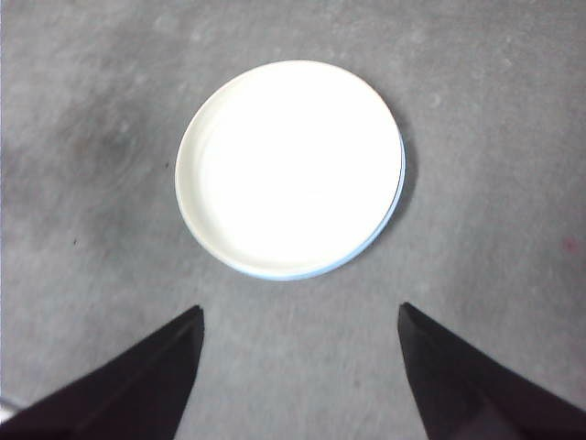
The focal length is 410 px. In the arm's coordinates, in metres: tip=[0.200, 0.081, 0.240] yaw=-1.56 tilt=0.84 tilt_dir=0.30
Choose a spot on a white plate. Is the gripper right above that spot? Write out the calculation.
White plate: at (290, 167)
Spot straight below the gripper: (385, 373)
Offset right in the picture ≈ -0.074 m
Offset up in the picture ≈ 0.186 m
Picture right, in the arm's axes = (cos(yaw), sin(yaw)) = (cos(-1.56), sin(-1.56)) = (0.011, -1.000)
Picture up, in the arm's axes = (-sin(yaw), cos(yaw)) = (1.000, 0.011)
Move = offset right × picture right + offset up × picture up = -0.074 × (0.011, -1.000) + 0.186 × (1.000, 0.011) = (0.185, 0.076) m
New position = tip + move = (0.200, 0.081) + (0.185, 0.076) = (0.385, 0.157) m
Length of the move = √(0.185² + 0.076²) = 0.200 m
Lined up (within 0.02 m)? 0.200 ≥ 0.02, so no
